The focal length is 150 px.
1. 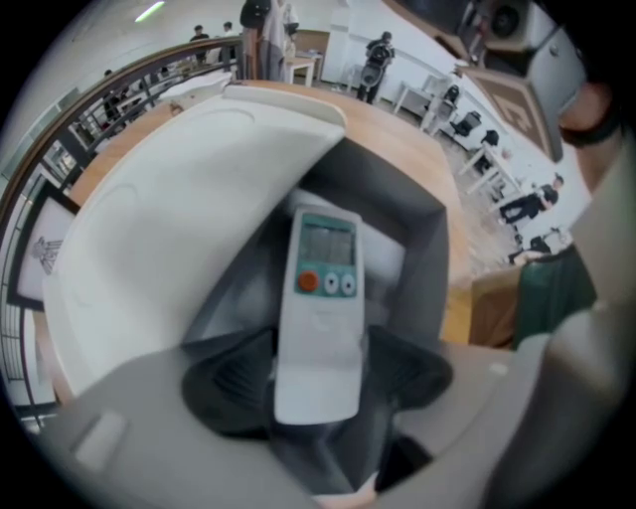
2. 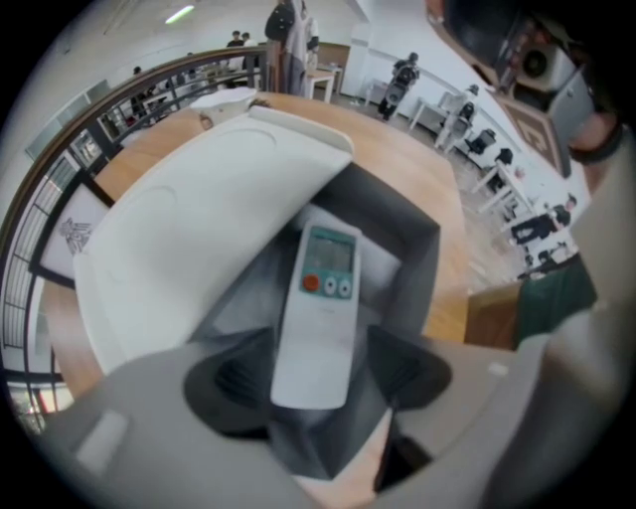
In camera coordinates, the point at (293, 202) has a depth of 9cm.
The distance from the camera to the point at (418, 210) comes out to 14cm.
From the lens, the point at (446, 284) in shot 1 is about 9cm away.
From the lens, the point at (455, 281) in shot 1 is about 17cm away.
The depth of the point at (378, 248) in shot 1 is 14cm.
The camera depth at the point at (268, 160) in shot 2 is 11cm.
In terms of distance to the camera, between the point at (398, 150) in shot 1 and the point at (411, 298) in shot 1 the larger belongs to the point at (398, 150) in shot 1.
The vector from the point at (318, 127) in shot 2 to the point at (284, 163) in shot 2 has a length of 6cm.
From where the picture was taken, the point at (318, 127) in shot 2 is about 12cm away.
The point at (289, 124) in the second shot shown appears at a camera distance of 13cm.
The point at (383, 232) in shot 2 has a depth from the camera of 18cm.
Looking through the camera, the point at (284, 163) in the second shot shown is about 11cm away.
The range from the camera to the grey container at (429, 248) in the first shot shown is 12cm.
